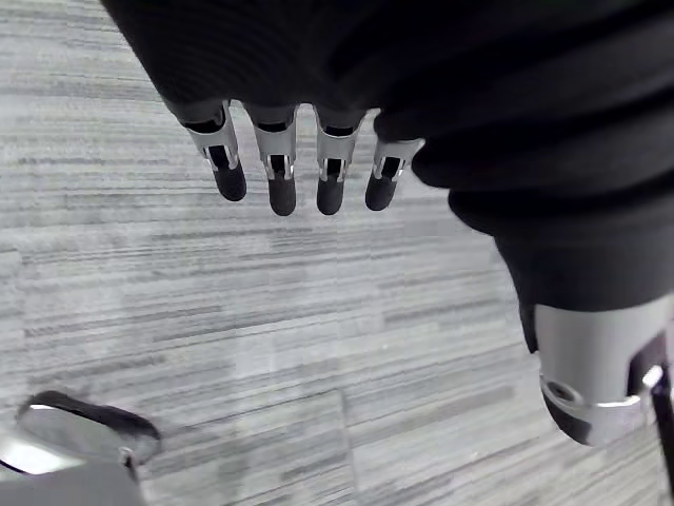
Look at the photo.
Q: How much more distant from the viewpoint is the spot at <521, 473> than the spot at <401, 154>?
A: approx. 53.3 cm
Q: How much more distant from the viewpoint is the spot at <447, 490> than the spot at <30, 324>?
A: approx. 16.3 cm
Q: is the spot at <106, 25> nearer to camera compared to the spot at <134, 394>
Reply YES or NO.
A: NO
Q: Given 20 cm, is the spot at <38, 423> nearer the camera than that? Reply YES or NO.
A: NO
